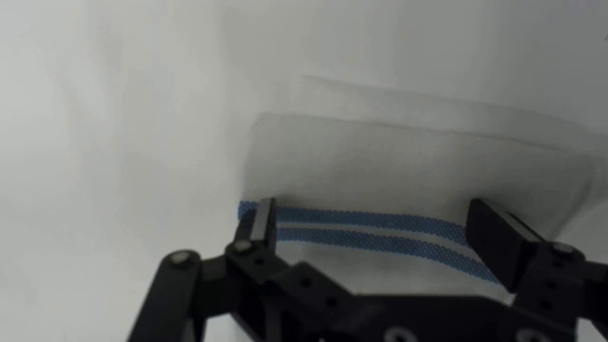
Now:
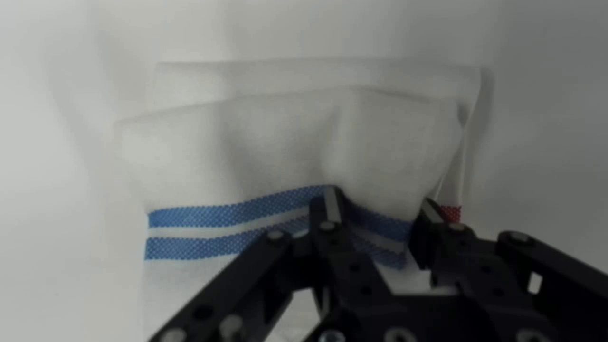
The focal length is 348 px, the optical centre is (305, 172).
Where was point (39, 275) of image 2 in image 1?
[123, 271]
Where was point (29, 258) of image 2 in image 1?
[118, 255]
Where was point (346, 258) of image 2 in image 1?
on the gripper
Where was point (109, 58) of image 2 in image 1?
[247, 83]
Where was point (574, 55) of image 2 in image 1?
out of view
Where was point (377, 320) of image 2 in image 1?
on the gripper
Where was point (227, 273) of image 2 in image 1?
on the gripper
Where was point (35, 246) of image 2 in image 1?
[127, 245]
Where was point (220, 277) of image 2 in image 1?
on the gripper
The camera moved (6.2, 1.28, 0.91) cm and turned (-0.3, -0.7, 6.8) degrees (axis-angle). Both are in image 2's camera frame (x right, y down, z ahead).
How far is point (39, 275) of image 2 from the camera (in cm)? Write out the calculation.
Match in image 1: (123, 271)
Lens distortion: small
With the camera's turn undone = (123, 271) rotated by (0.3, 0.7, -6.8) degrees = (141, 289)
Shift in x = 141 − 39 = 102 px
Pixels from centre = 141 − 305 = -164 px
Depth = (focal length × move right − pixels from centre × move ahead) ÷ shift = (348 × 6.2 − (-164) × 0.91) ÷ 102 = (2157.6 − (-149.24)) ÷ 102 = 2306.84 ÷ 102 = 22.6 cm
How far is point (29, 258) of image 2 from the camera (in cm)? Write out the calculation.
Match in image 1: (118, 255)
Lens distortion: small
With the camera's turn undone = (118, 255) rotated by (0.3, 0.7, -6.8) degrees = (135, 274)
Shift in x = 135 − 29 = 106 px
Pixels from centre = 135 − 305 = -170 px
Depth = (focal length × move right − pixels from centre × move ahead) ÷ shift = (348 × 6.2 − (-170) × 0.91) ÷ 106 = (2157.6 − (-154.7)) ÷ 106 = 2312.3 ÷ 106 = 21.8 cm
